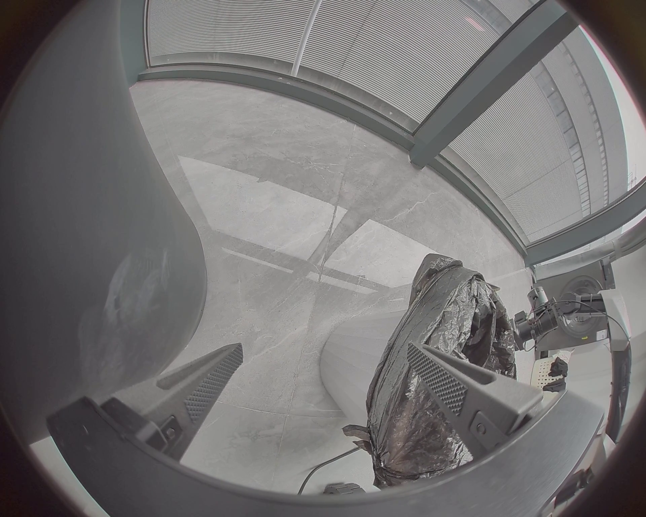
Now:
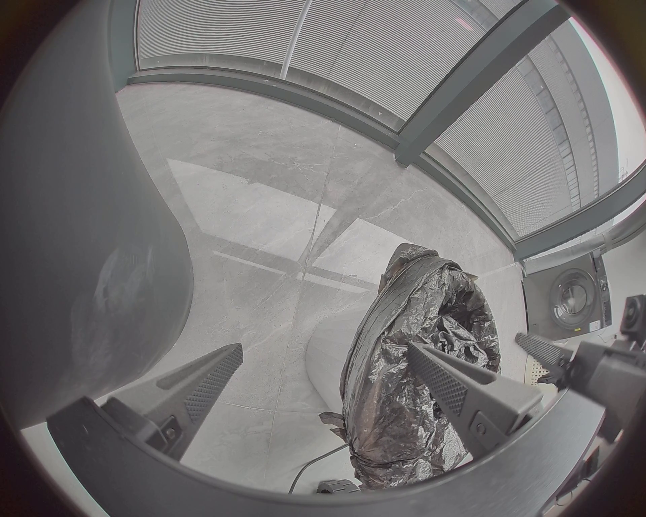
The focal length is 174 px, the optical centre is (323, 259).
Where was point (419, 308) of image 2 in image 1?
[453, 323]
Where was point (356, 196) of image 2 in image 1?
[372, 197]
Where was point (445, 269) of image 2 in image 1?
[474, 280]
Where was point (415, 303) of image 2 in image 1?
[449, 317]
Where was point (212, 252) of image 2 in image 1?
[227, 253]
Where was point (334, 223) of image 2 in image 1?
[350, 225]
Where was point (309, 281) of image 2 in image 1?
[325, 284]
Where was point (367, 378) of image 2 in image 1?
[403, 395]
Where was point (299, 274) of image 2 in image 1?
[316, 276]
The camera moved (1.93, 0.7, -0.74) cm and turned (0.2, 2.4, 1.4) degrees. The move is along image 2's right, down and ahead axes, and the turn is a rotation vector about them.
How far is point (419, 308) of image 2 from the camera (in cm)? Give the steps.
Same point in image 1: (453, 323)
Lens distortion: too large to triangulate
Depth by eye ~ 10.9 cm
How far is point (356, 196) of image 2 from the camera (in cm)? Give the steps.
Same point in image 1: (372, 197)
Lens distortion: small
With the camera's turn undone = (372, 197) rotated by (-0.2, -2.4, -1.4) degrees = (363, 197)
Parallax in x = 363 - 356 = 7 px, too small to triangulate
Depth by eye ~ 48.4 cm
